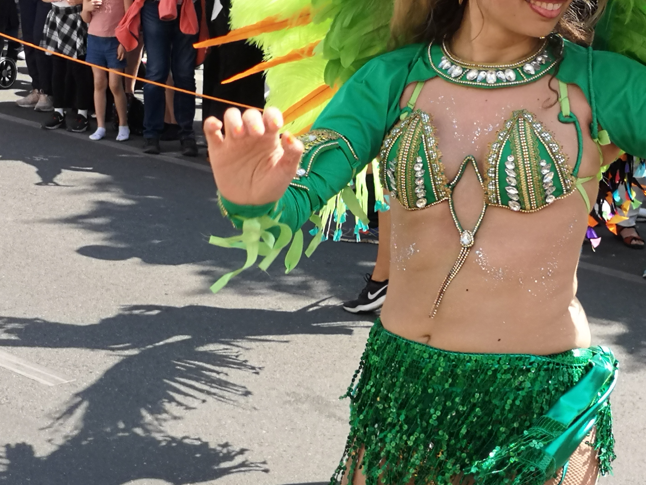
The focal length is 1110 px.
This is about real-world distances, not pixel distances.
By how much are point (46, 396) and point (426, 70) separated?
277 centimetres

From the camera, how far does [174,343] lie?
5083 millimetres

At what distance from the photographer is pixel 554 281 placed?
216cm

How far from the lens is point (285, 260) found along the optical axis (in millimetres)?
2056

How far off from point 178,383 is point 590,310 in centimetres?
241

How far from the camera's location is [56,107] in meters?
9.39

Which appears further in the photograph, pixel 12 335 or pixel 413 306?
pixel 12 335

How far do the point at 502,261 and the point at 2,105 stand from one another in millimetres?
8757

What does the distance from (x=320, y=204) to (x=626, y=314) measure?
13.7 feet

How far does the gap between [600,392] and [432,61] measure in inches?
29.8

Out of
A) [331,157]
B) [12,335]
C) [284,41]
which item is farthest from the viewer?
[12,335]

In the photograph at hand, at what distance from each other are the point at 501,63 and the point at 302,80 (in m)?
0.71

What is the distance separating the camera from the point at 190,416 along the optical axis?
4.42 metres

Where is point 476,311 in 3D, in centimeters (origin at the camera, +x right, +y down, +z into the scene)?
(30, 14, 217)

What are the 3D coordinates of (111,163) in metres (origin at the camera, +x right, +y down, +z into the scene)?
(-1.57, -0.59, 8.28)

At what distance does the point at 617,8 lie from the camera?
92.3 inches

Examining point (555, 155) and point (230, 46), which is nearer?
point (555, 155)

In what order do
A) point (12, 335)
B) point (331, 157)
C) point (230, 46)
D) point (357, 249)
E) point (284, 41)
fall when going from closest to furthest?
point (331, 157)
point (284, 41)
point (12, 335)
point (357, 249)
point (230, 46)

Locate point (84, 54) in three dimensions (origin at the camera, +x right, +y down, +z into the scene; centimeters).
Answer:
(-197, -155, 915)

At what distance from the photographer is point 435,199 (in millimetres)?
2170

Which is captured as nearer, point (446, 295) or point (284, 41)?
point (446, 295)

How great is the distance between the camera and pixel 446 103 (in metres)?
2.20

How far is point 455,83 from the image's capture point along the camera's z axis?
2.22 metres
